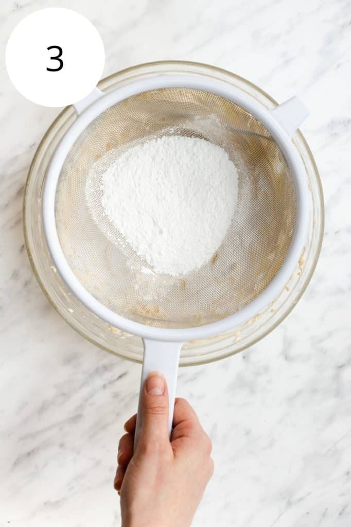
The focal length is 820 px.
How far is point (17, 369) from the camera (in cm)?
71.8
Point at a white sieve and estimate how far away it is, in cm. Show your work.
Pixel: (243, 245)
Endpoints: (137, 435), (216, 82)
Apparent size = sqrt((216 - 137)^2 + (435 - 82)^2) = 362 px
Actual size: about 30.4 cm
Depth = focal length * actual size / apparent size = 820 * 30.4 / 362 = 68.9 cm
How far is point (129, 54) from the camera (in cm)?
70.3
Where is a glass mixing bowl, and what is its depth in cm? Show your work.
Pixel: (112, 333)
Endpoints: (25, 198), (310, 276)
Apparent size = sqrt((310 - 25)^2 + (276 - 198)^2) = 295 px
Actual size: about 25.1 cm
Depth = focal length * actual size / apparent size = 820 * 25.1 / 295 = 69.8 cm
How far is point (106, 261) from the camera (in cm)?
69.9
